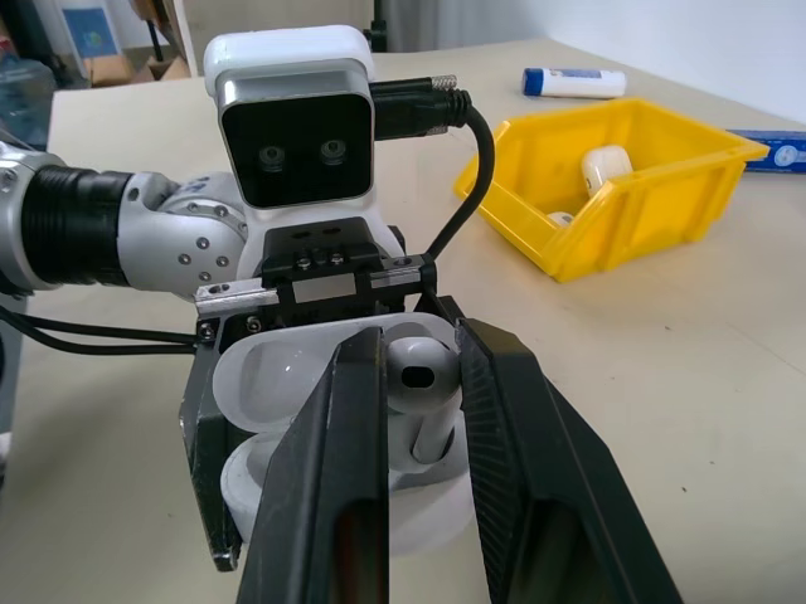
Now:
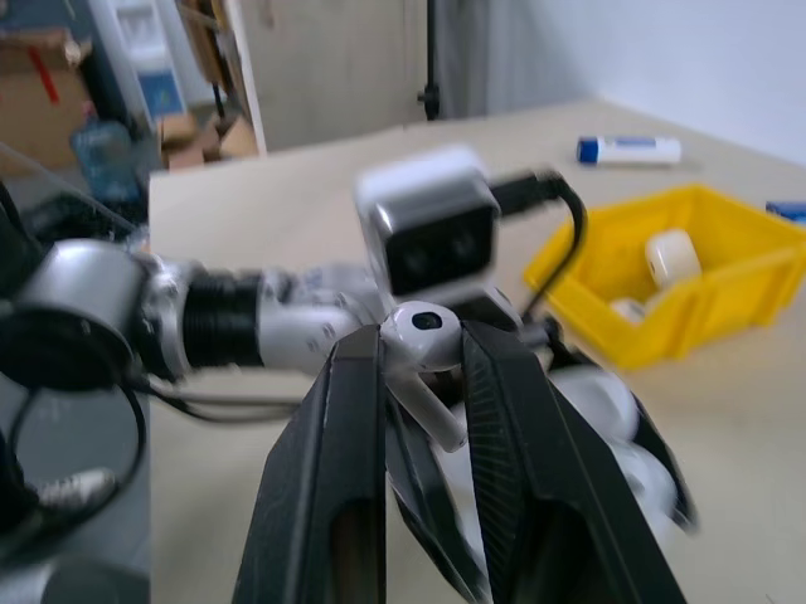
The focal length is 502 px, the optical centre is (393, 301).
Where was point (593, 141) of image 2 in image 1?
[539, 71]
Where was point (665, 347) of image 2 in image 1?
[596, 256]
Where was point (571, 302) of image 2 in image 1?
[501, 212]
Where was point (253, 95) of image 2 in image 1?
[182, 20]
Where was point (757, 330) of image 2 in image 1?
[689, 244]
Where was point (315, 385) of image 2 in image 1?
on the gripper
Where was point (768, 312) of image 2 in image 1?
[701, 225]
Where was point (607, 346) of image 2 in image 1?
[537, 256]
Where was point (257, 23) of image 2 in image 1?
out of view
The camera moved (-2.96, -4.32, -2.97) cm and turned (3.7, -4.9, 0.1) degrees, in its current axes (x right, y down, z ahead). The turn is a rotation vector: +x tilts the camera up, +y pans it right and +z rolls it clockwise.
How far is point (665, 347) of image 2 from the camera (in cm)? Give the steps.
Match in image 1: (596, 256)
Lens distortion: small
Without the rotation = (596, 256) rotated by (-3.7, 4.9, -0.1) degrees = (647, 287)
Parallax in y = 287 - 347 = -60 px
Pixels from centre = 287 - 301 = -14 px
Depth = (focal length · move down - pixels from centre · move ahead) / parallax = (502 · (-4.32) - (-14) · (-2.97)) / (-60) = (-2168.64 - 41.58) / (-60) = -2210.22 / (-60) = 36.8 cm
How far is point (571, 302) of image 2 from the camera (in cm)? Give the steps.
Match in image 1: (501, 212)
Lens distortion: small
Without the rotation = (501, 212) rotated by (-3.7, 4.9, -0.1) degrees = (546, 243)
Parallax in y = 243 - 302 = -59 px
Pixels from centre = 243 - 301 = -58 px
Depth = (focal length · move down - pixels from centre · move ahead) / parallax = (502 · (-4.32) - (-58) · (-2.97)) / (-59) = (-2168.64 - 172.26) / (-59) = -2340.9 / (-59) = 39.7 cm
